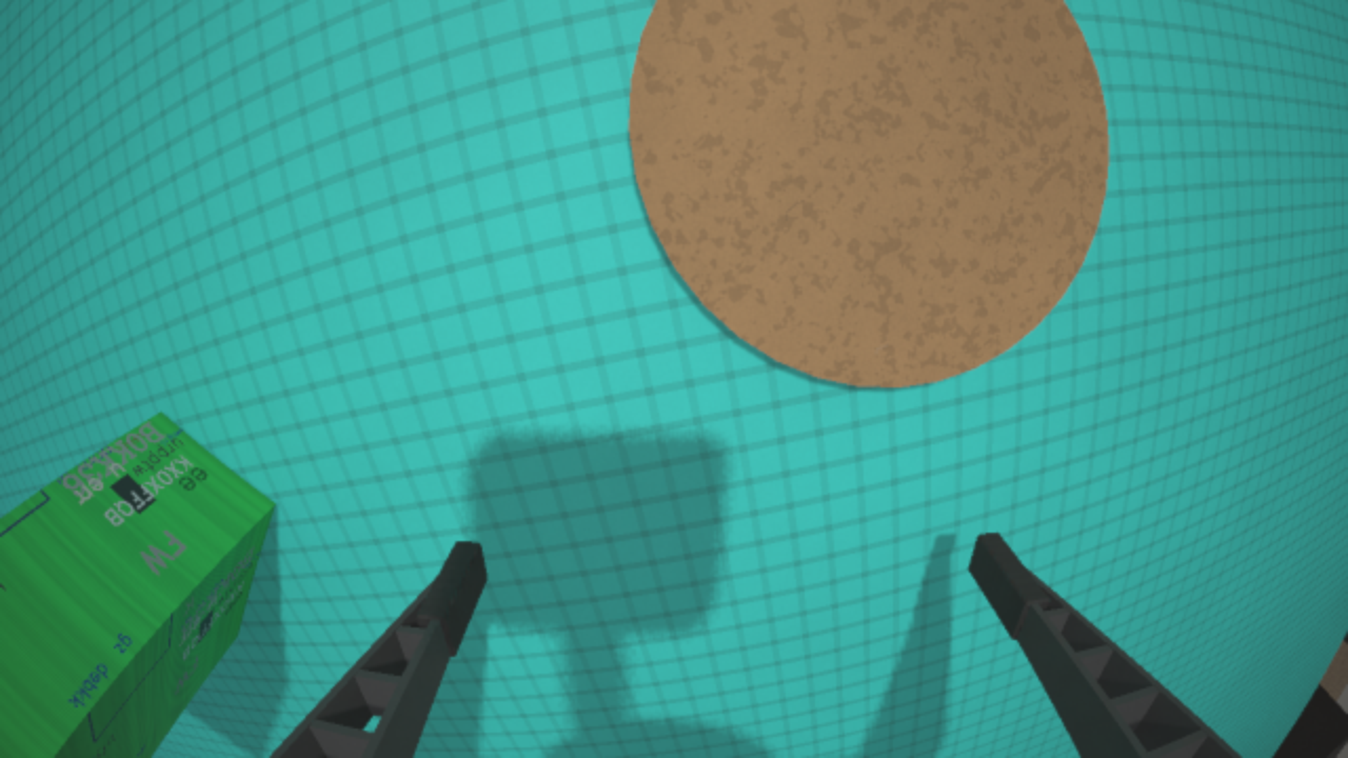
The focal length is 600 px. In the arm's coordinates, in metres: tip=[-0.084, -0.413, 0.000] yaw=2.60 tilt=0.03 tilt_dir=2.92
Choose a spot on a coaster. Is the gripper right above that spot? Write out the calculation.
Coaster: pixel (870, 173)
Going straight down, the gripper lands at: (729, 525)
Gap right in the picture ≈ 0.024 m
Gap up in the picture ≈ 0.076 m
Picture right, in the arm's axes = (cos(yaw), sin(yaw)) = (cos(2.60), sin(2.60)) = (-0.857, 0.516)
Picture up, in the arm's axes = (-sin(yaw), cos(yaw)) = (-0.516, -0.857)
Move = gap right × picture right + gap up × picture up = 0.024 × (-0.857, 0.516) + 0.076 × (-0.516, -0.857) = (-0.060, -0.053) m
Target = tip + move = (-0.084, -0.413) + (-0.060, -0.053) = (-0.144, -0.466) m
Distance to move = √((-0.060)² + (-0.053)²) = 0.080 m
Lined up (within 0.02 m)? 0.080 ≥ 0.02, so no
